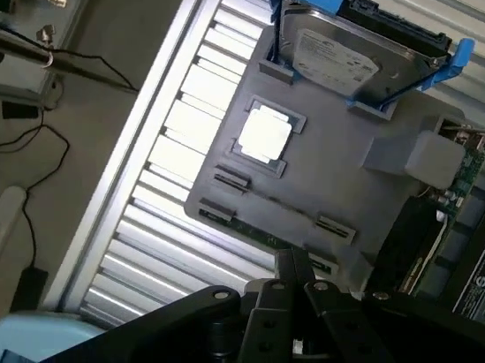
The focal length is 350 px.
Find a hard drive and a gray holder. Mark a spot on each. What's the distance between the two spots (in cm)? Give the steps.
Hard drive: pixel (346, 58), depth: about 23.7 cm
Gray holder: pixel (337, 182), depth: about 34.0 cm
Difference across the image: about 9.4 cm
Depth difference = 34.0 - 23.7 = 10.3 cm
Distance = sqrt(difference across the image^2 + depth difference^2) = sqrt(9.4^2 + 10.3^2) = 13.9 cm
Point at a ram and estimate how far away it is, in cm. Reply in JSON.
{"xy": [247, 229], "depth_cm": 33.3}
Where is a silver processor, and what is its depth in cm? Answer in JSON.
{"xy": [266, 133], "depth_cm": 32.9}
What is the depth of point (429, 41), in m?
0.19
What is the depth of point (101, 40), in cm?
120.6
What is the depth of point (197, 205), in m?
0.33
